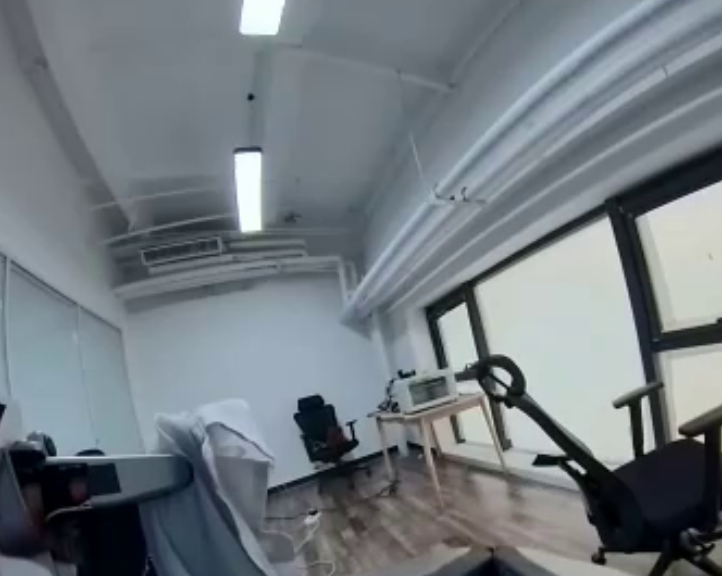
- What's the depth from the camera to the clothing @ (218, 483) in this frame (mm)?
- 211 millimeters
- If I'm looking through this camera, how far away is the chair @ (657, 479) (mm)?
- 650 millimeters
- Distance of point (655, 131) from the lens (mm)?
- 1094 millimeters
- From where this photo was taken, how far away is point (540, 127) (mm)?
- 1377 millimeters
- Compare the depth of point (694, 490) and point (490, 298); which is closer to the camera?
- Point (694, 490)
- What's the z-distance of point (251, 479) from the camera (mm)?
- 225 millimeters
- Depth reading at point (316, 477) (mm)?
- 3747 millimeters
